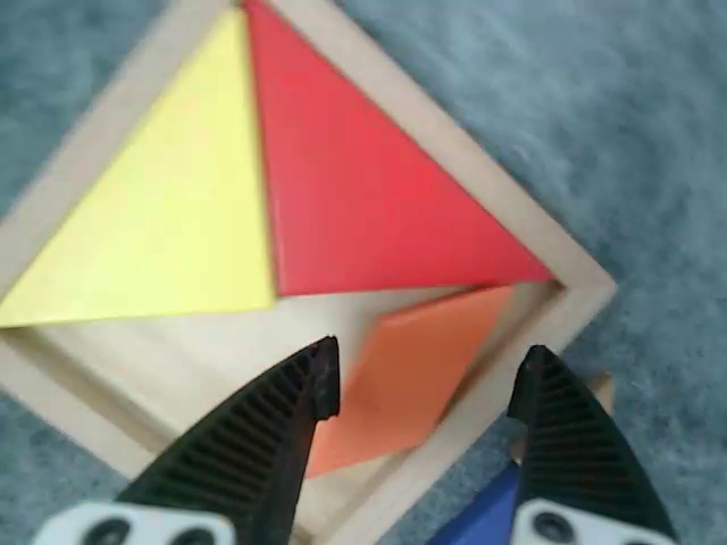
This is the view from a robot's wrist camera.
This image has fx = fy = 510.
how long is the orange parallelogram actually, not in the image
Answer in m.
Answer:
roughly 0.058 m
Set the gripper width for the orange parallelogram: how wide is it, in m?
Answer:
roughly 0.028 m
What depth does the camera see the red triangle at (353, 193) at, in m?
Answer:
roughly 0.122 m
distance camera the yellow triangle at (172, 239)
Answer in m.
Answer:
roughly 0.122 m
